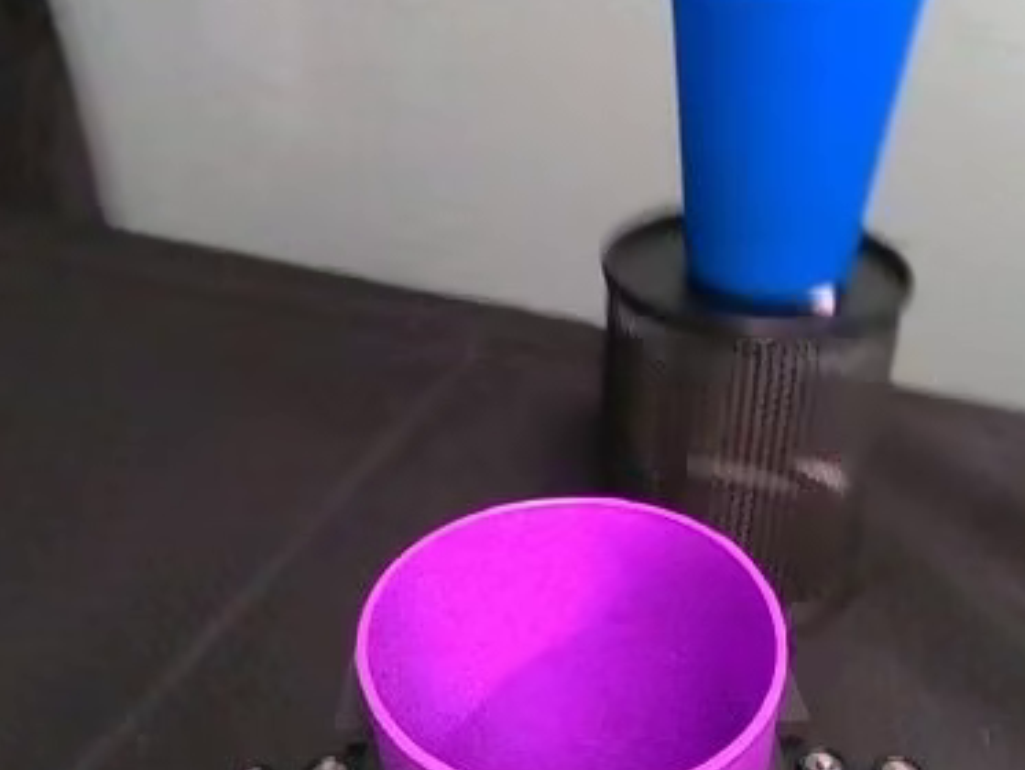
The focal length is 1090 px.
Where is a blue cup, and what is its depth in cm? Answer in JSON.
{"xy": [792, 34], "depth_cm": 24.3}
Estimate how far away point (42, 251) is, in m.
0.555
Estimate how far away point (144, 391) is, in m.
0.430
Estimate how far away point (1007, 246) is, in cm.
63.2
